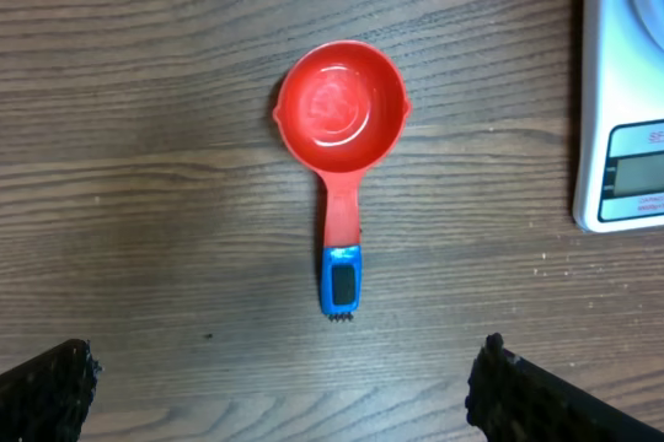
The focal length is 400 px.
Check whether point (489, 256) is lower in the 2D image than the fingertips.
No
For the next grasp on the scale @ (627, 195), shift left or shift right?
Right
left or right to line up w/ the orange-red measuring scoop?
Right
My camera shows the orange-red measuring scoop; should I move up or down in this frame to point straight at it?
Up
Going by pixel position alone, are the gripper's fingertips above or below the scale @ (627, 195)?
Below
